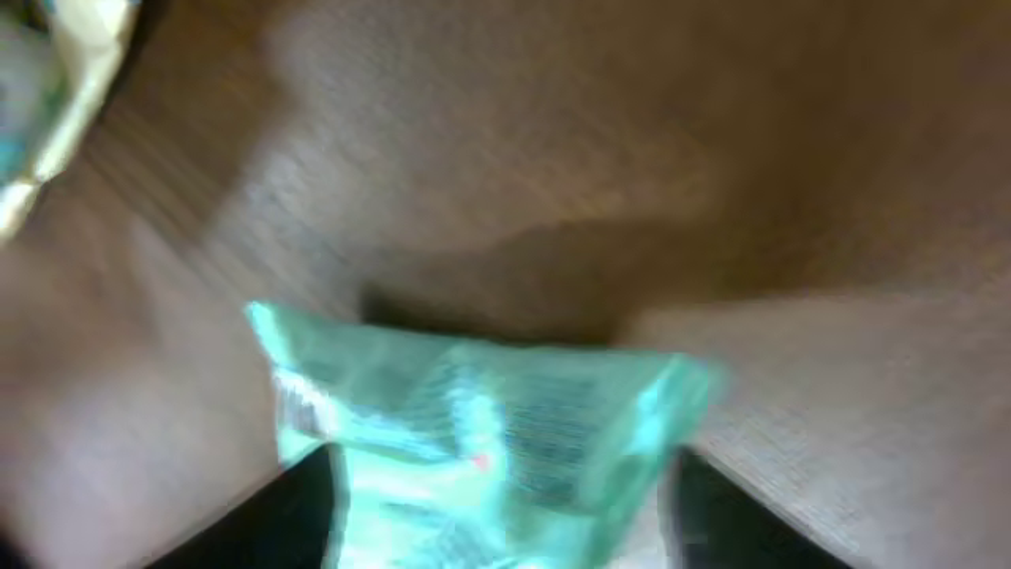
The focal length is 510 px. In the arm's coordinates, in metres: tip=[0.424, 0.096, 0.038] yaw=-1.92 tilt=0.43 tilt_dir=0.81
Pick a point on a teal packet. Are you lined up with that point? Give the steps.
Teal packet: at (507, 441)
Spot straight below the gripper: (526, 432)
Offset right in the image ≈ -0.003 m
Offset up in the image ≈ -0.002 m
Image right, in the arm's axes = (cos(yaw), sin(yaw)) = (cos(-1.92), sin(-1.92)) = (-0.342, -0.940)
Image up, in the arm's axes = (-sin(yaw), cos(yaw)) = (0.940, -0.342)
Move = offset right × image right + offset up × image up = -0.003 × (-0.342, -0.940) + (-0.002) × (0.940, -0.342) = (-0.001, 0.004) m
Target = tip + move = (0.424, 0.096) + (-0.001, 0.004) = (0.423, 0.100) m
Distance to move = √((-0.001)² + 0.004²) = 0.004 m
Lined up (within 0.02 m)? 0.004 < 0.02, so yes
